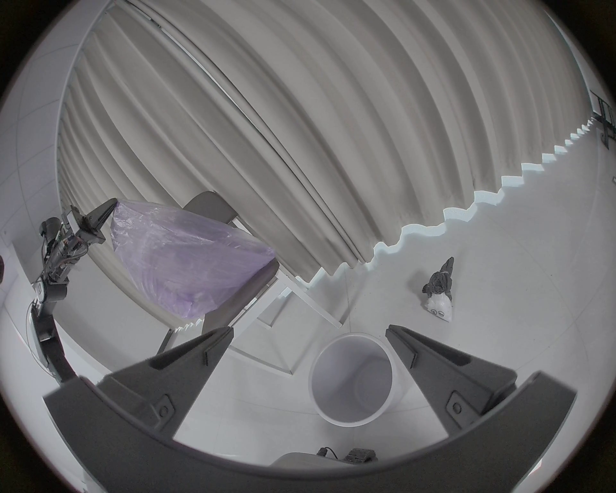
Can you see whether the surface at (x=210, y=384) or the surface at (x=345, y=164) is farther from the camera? The surface at (x=210, y=384).
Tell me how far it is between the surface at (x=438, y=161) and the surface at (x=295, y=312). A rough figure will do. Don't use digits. One thousand seventy-three millimetres.
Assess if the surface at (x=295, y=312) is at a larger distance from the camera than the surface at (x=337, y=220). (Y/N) Y.
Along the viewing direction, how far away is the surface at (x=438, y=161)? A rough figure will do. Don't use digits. Five hundred fifty-seven millimetres.
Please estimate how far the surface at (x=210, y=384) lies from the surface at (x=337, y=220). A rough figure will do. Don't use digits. One thousand four hundred fourteen millimetres.
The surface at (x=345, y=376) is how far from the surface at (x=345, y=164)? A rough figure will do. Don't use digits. Seven hundred sixty-one millimetres.
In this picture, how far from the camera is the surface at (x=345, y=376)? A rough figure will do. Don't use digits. Four hundred sixty-two millimetres.
